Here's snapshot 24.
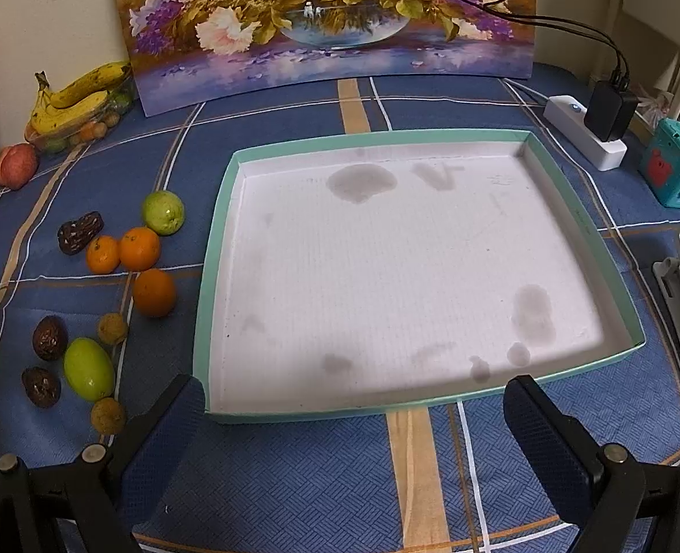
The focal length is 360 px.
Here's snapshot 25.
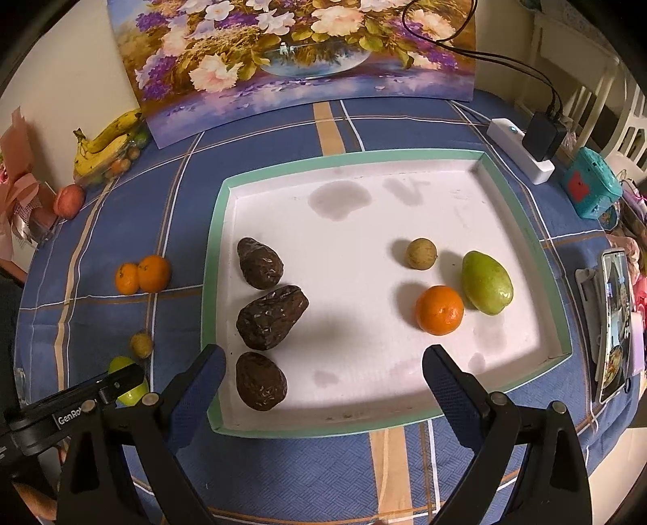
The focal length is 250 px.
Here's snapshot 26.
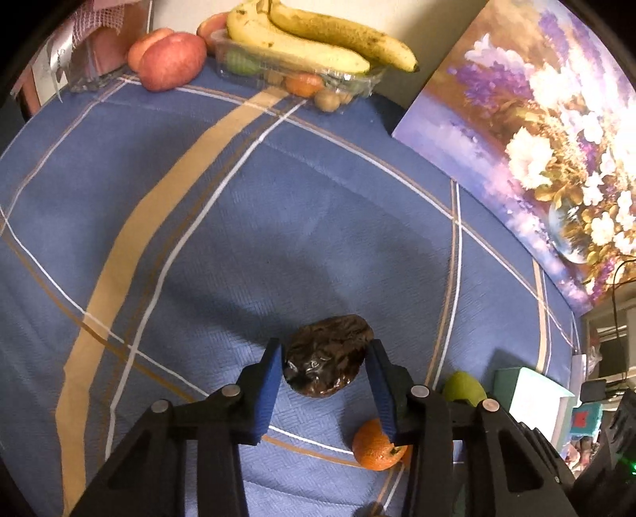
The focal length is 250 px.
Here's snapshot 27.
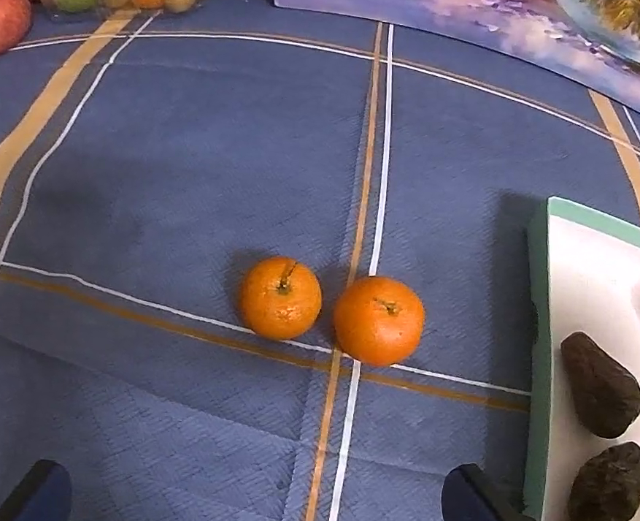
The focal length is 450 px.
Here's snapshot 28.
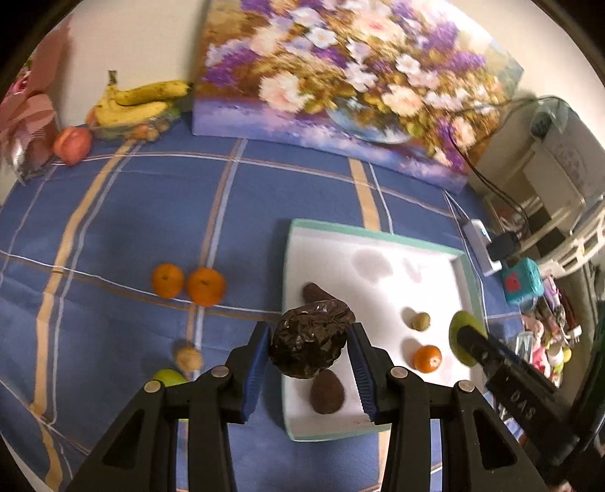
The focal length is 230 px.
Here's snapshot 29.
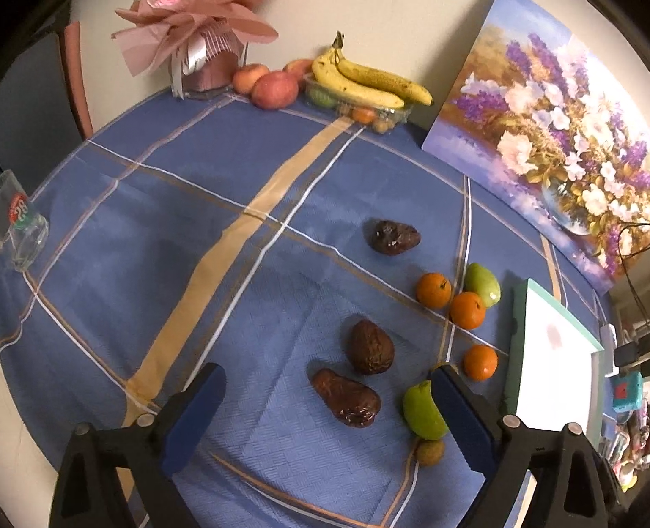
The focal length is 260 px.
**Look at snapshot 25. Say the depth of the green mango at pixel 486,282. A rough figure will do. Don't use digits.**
Fifteen centimetres.

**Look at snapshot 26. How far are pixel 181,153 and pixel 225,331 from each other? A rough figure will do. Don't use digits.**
Fourteen centimetres.

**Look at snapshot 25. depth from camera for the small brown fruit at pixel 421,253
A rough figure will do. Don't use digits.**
Seventeen centimetres.

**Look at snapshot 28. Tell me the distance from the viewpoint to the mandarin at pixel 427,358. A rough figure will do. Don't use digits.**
Twenty-two centimetres.

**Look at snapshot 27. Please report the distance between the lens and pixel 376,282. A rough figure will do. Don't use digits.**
Nineteen centimetres.

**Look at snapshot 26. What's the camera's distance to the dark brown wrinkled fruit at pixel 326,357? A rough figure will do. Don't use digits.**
Eleven centimetres.

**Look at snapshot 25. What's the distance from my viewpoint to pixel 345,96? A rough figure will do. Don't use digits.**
Thirty-two centimetres.

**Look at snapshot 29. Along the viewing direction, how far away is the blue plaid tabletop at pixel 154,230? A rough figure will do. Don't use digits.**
Twenty-two centimetres.

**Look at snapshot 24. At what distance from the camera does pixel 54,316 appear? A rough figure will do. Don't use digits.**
Twenty-five centimetres.

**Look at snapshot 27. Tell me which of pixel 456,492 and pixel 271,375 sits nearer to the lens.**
Pixel 456,492.

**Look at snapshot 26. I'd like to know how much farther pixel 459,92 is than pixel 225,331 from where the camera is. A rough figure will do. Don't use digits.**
Three centimetres.

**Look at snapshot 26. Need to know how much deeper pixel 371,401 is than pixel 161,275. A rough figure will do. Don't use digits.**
Two centimetres.

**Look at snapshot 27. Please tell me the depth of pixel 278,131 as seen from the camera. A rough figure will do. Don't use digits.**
Twenty-six centimetres.

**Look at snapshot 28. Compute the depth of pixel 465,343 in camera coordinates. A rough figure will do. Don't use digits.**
Thirteen centimetres.

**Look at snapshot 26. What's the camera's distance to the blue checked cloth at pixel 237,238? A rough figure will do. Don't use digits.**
Fourteen centimetres.

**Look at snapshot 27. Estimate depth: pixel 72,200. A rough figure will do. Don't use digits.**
Twenty-two centimetres.

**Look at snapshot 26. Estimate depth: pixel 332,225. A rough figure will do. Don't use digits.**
Seventeen centimetres.

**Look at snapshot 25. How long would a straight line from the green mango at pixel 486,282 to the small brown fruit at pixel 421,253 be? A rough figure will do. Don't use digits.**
Five centimetres.

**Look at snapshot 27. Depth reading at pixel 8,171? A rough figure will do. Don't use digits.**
Twenty-three centimetres.

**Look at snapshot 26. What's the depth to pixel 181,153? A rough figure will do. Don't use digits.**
Fourteen centimetres.

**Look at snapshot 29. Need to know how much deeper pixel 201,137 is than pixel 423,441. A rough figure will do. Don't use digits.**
Fourteen centimetres.

